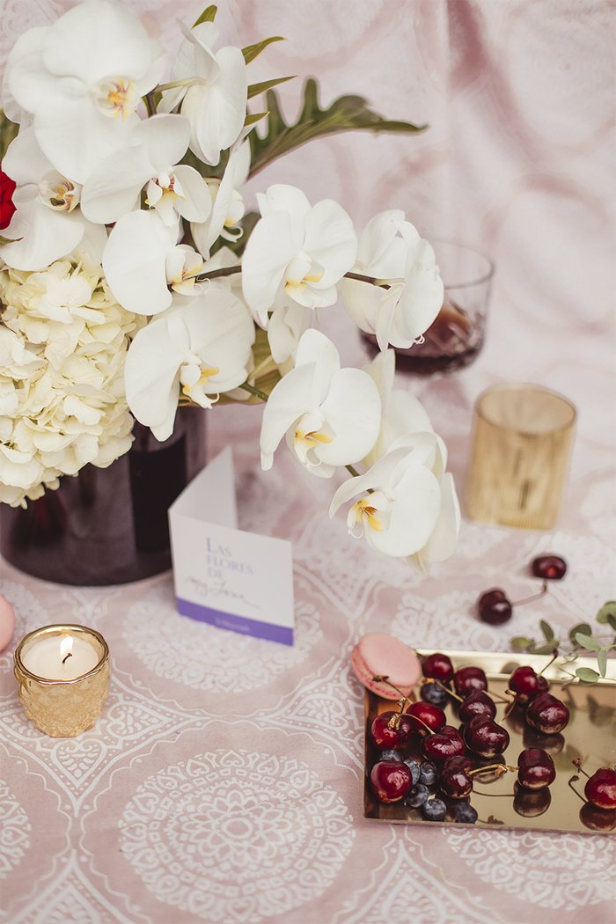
**Question:** How far apart, point to point, are the pink macaron at (385, 664) and the gold votive candle holder at (520, 457)?
**Answer:** 23.1 cm

**Question:** Can you measure pixel (47, 261) to the lit candle at (62, 678)?
**Answer:** 24.1 cm

**Question:** How far away from the viewer does the lit candle at (62, 678) sit?
**Answer:** 89.3 cm

**Question:** Let me know the depth of the folded place card at (228, 561).
**Answer:** 97.4 cm

**Question:** Which one is more distant from the lens: the pink macaron at (385, 664) or the gold votive candle holder at (520, 457)?
**Answer:** the gold votive candle holder

**Question:** If you measured straight from the glass of red wine at (453, 313) to the folded place card at (228, 561) with a ruler, what would you get?
**Answer:** 27.0 cm

**Question:** What depth would a depth sensor at the camera report for the white wax candle at (60, 657)?
**Answer:** 90.5 cm

